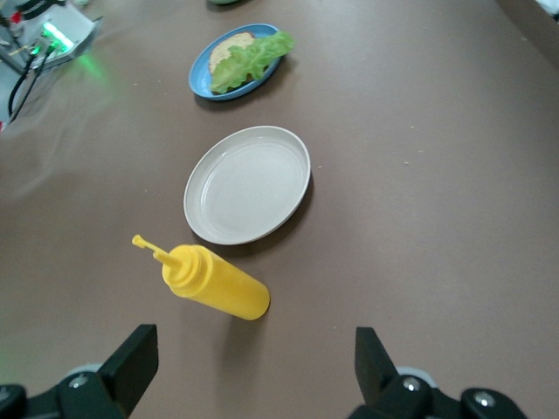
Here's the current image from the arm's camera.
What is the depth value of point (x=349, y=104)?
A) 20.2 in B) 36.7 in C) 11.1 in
A
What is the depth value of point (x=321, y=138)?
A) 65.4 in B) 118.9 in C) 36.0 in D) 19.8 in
D
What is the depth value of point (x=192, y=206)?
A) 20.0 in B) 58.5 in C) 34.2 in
A
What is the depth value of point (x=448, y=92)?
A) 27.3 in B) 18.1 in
B
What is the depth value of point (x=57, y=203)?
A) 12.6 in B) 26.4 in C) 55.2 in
B
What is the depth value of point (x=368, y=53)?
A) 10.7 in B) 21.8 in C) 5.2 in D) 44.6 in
B
